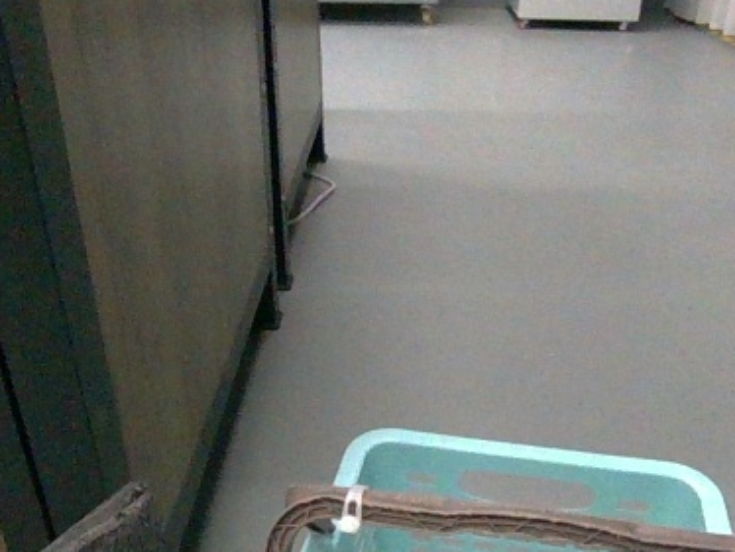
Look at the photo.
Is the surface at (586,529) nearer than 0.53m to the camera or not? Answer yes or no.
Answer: Yes.
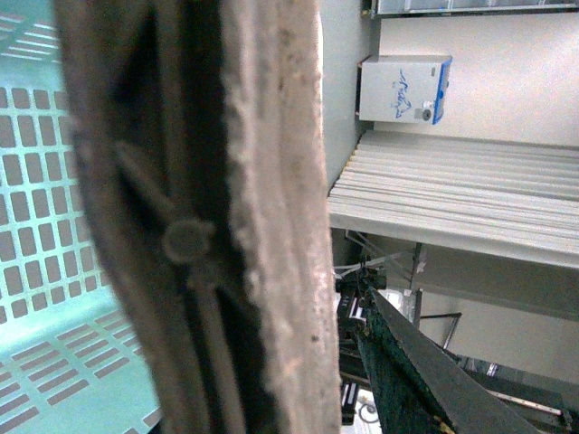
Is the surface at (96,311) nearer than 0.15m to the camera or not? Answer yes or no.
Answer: No.
